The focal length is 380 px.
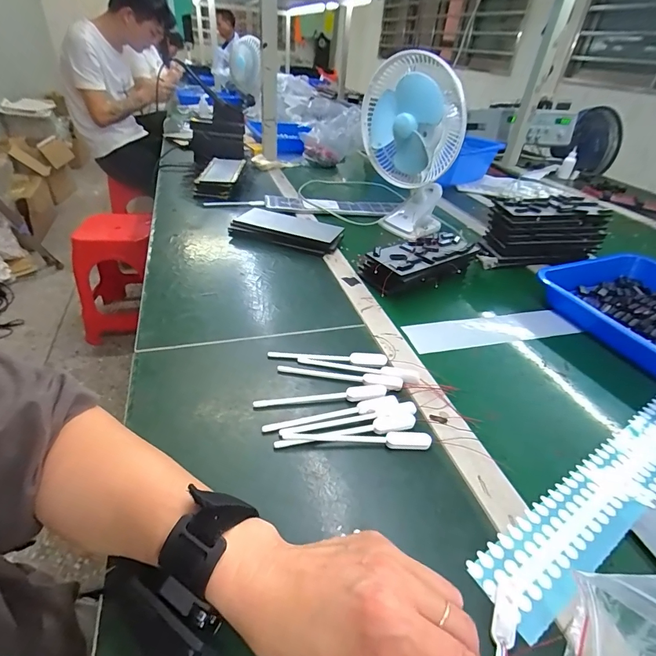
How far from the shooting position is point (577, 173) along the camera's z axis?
1.290 metres

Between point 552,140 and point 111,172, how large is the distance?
1.876 m

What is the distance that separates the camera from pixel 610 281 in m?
0.673

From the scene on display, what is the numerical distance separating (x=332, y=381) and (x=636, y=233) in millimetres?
938

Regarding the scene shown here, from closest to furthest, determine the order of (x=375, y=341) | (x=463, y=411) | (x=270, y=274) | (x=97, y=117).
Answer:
(x=463, y=411)
(x=375, y=341)
(x=270, y=274)
(x=97, y=117)

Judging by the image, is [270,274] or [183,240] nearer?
[270,274]

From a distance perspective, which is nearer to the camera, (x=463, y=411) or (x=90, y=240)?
(x=463, y=411)

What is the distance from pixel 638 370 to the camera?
0.504 metres

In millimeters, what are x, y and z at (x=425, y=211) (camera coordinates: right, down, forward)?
(213, -254, 834)

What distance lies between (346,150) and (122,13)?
1.098 meters

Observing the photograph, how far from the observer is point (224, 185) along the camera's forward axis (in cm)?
87.9

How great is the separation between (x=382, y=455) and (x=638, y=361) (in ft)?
1.268

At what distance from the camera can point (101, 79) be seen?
1.530m

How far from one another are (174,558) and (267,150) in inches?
44.62

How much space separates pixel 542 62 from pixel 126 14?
1.559 metres

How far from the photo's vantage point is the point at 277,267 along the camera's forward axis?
0.653 meters

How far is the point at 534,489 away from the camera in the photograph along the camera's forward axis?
0.355 m

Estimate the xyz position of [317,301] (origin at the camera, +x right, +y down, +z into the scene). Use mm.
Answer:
(-15, -41, 580)

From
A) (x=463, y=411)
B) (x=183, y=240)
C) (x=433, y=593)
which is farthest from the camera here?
(x=183, y=240)

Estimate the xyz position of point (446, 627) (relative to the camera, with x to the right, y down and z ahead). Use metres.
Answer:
(0.057, 0.144, 0.183)

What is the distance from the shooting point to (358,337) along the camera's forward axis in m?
0.511

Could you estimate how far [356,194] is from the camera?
41.51 inches

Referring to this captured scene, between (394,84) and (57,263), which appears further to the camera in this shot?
(57,263)
